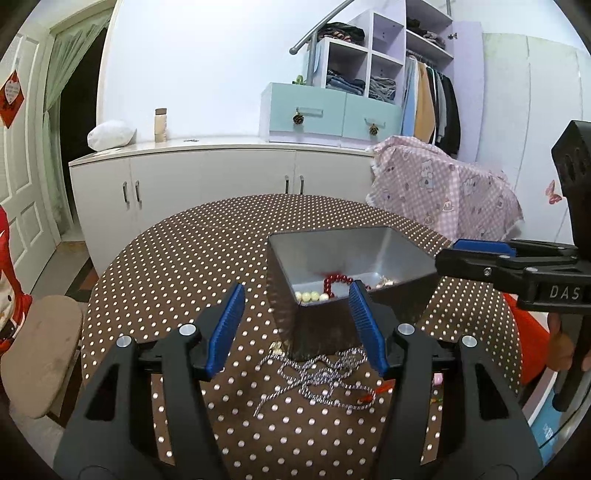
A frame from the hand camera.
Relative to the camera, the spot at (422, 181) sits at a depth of 84.6 centimetres.
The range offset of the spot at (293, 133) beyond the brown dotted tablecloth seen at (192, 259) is 74.1 centimetres.
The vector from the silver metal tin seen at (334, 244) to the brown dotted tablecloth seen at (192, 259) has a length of 17.2 centimetres.
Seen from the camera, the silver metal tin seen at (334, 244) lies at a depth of 22.8 centimetres.
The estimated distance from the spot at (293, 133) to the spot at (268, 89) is 25.4 centimetres.
